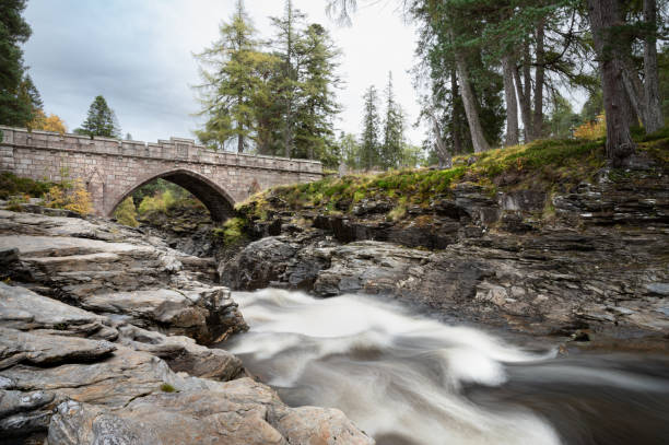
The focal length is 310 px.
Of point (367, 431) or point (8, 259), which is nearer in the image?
point (367, 431)

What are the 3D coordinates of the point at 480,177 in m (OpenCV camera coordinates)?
(4.31, -1.32, 9.05)

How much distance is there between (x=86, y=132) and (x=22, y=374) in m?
53.2

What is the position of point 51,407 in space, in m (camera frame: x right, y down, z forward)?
(-1.66, 1.09, 1.80)

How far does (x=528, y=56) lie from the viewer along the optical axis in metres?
10.1

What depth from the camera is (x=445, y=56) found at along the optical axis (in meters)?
11.6

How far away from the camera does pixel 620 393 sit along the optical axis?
378 cm

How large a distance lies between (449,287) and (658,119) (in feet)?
24.5

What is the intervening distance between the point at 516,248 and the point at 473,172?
3133 millimetres

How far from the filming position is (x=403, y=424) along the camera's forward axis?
343 centimetres

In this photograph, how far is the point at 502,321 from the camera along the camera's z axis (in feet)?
19.2

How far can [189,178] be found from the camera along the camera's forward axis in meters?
21.3

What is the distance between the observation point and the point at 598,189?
22.2 ft

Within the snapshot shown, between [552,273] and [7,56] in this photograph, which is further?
[7,56]

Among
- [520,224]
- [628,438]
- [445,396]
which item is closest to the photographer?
[628,438]

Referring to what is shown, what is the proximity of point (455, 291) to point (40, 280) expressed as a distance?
24.5 ft

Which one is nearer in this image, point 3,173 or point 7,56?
point 3,173

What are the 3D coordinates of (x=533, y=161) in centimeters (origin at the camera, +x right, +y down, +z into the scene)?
(532, -163, 817)

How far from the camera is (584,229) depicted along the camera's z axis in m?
6.50

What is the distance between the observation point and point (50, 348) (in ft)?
7.88

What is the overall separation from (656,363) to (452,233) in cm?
509

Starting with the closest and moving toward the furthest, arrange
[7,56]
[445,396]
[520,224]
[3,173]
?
[445,396] → [520,224] → [3,173] → [7,56]

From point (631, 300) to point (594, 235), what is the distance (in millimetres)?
1621
